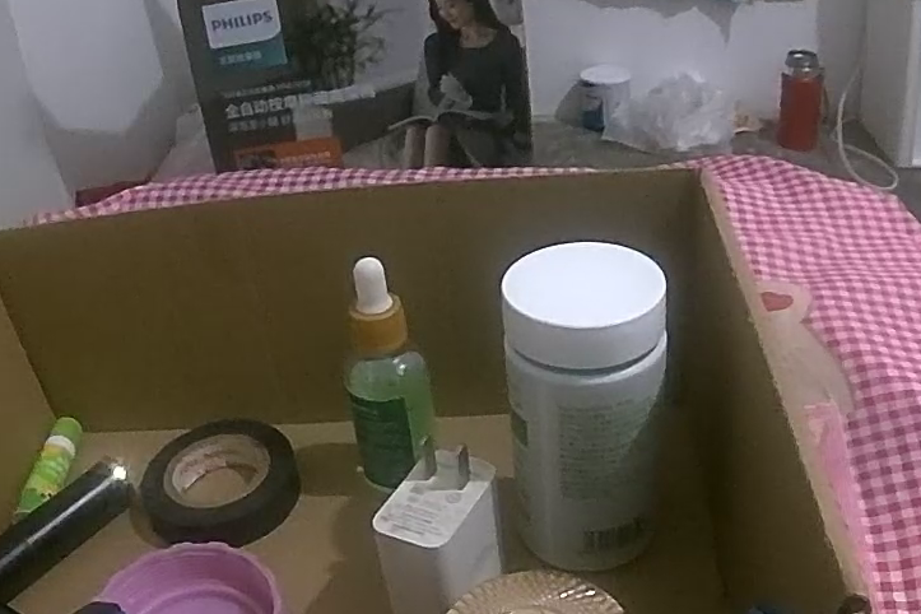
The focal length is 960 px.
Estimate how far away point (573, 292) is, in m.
0.28
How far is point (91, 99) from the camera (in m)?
1.48
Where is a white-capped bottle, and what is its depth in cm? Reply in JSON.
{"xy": [586, 408], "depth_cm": 27.8}
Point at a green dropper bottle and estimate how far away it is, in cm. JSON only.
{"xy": [386, 382], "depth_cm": 33.9}
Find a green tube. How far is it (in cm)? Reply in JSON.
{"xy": [49, 465], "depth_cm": 37.9}
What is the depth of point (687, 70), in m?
1.70
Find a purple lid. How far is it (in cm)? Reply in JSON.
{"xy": [199, 599], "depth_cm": 32.1}
